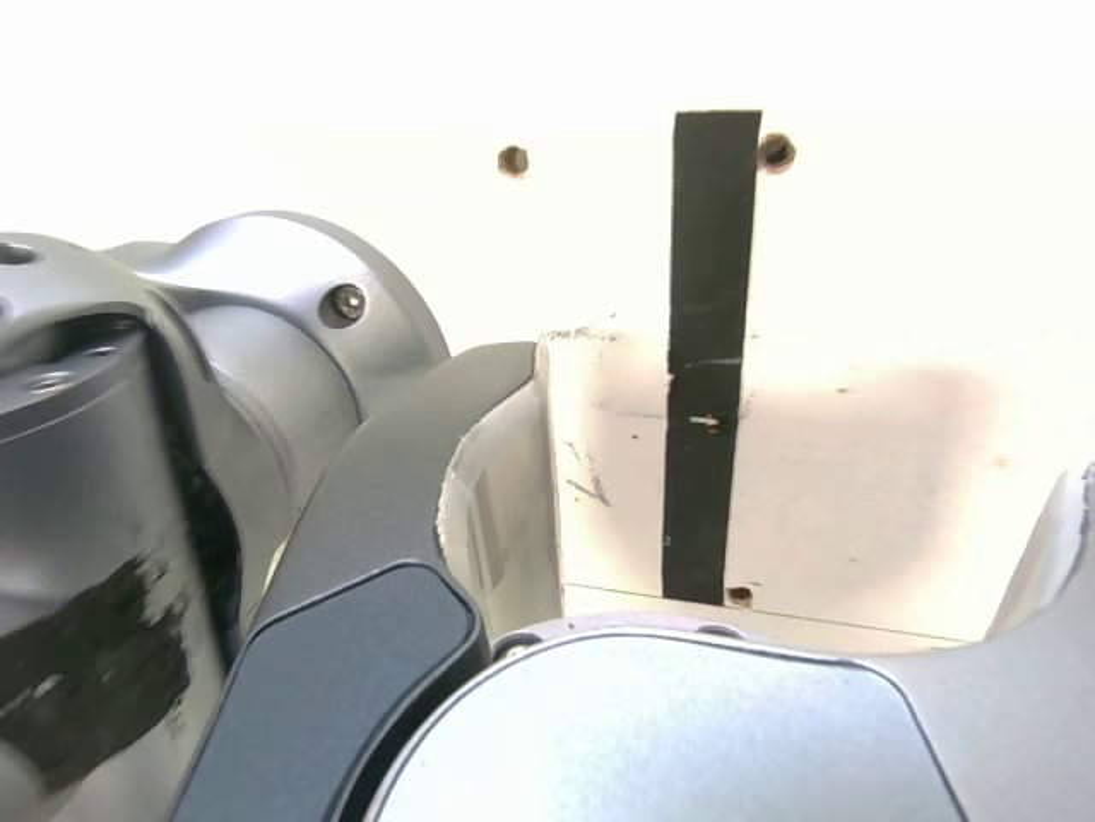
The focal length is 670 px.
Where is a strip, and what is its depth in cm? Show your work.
Pixel: (705, 327)
Endpoints: (668, 353), (743, 358)
Span in pixels = √((743 - 668)² + (358 - 353)²) = 75 px
True span ≈ 2.0 cm
Depth = focal length · true span / span in pixels = 670 · 2.0 / 75 = 17.9 cm
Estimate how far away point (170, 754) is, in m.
0.137
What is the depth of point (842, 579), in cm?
20.3
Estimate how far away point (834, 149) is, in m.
0.152
